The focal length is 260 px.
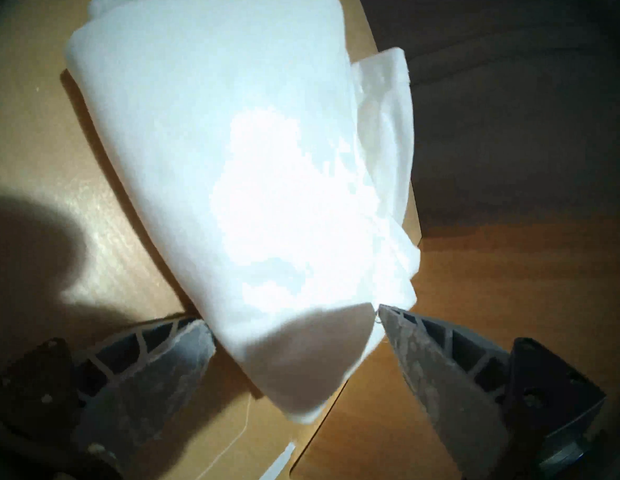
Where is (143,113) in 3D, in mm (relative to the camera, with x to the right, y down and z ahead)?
(-51, -39, 69)

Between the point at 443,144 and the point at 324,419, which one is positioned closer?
the point at 324,419

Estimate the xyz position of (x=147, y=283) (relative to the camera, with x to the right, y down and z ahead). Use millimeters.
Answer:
(-59, 16, 86)

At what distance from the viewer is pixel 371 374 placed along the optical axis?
0.186m

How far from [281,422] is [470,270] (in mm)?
232

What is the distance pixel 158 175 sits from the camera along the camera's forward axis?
7.4 centimetres

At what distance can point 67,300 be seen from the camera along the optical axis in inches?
2.58

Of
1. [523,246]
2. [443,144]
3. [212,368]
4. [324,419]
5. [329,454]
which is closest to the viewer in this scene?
[212,368]

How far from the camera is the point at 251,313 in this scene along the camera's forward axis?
96 millimetres

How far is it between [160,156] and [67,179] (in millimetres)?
32

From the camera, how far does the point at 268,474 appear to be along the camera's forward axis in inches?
4.93

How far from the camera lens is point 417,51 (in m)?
0.676

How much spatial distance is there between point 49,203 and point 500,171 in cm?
92.1

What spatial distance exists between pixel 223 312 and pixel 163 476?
0.077 meters

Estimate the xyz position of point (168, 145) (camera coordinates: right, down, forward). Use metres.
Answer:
(-0.044, -0.030, 0.074)

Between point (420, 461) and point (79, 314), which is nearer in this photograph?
point (79, 314)

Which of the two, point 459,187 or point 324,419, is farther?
point 459,187

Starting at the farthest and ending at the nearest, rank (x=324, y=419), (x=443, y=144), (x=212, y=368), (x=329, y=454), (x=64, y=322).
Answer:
(x=443, y=144), (x=324, y=419), (x=329, y=454), (x=212, y=368), (x=64, y=322)

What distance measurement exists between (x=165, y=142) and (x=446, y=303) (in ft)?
0.817

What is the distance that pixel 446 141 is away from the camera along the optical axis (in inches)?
29.54

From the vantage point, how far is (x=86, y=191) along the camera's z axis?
2.81 inches

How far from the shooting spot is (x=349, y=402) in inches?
6.76

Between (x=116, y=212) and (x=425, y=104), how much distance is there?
0.876m
